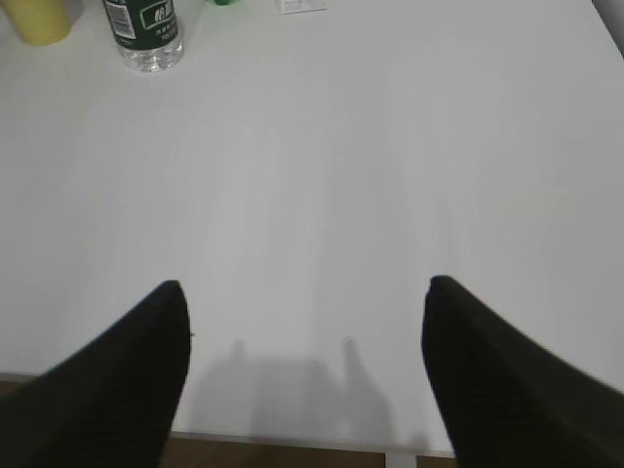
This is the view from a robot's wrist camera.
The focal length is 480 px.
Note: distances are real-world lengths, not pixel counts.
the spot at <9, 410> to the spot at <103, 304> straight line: 25.6 cm
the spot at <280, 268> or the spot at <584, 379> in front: the spot at <584, 379>
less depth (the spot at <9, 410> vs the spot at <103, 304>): the spot at <9, 410>
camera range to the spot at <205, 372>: 28.3 cm
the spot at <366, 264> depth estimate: 32.5 cm
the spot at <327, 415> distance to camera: 27.0 cm
